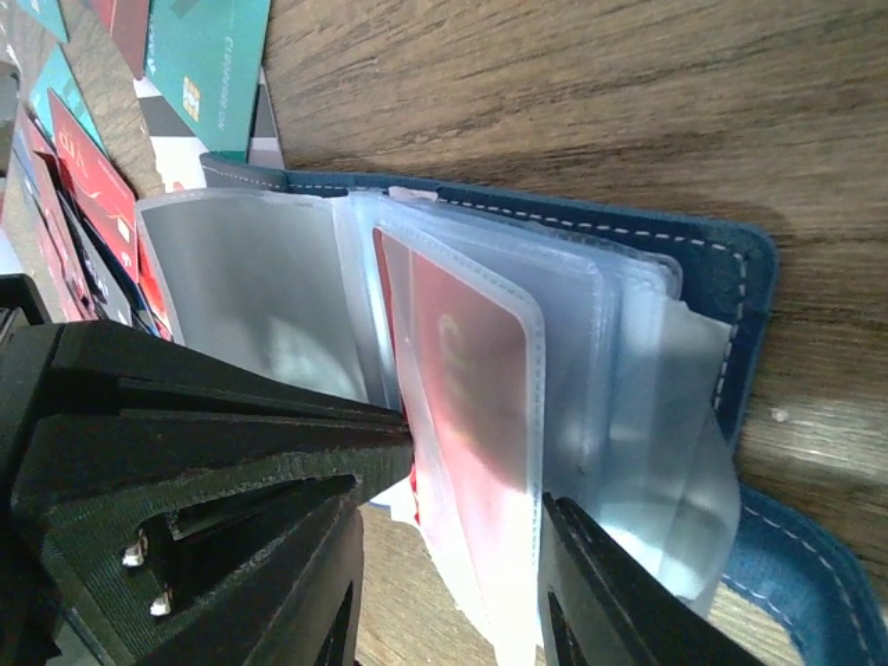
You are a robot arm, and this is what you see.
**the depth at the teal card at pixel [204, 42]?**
14.0 cm.

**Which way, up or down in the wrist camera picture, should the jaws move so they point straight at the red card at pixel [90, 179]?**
Up.

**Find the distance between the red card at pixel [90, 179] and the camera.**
25.5 cm.

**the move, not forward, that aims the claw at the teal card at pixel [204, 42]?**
6.5 cm left and 8.1 cm up.

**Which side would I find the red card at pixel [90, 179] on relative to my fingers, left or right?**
Left.

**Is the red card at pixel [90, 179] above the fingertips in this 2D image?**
Yes.

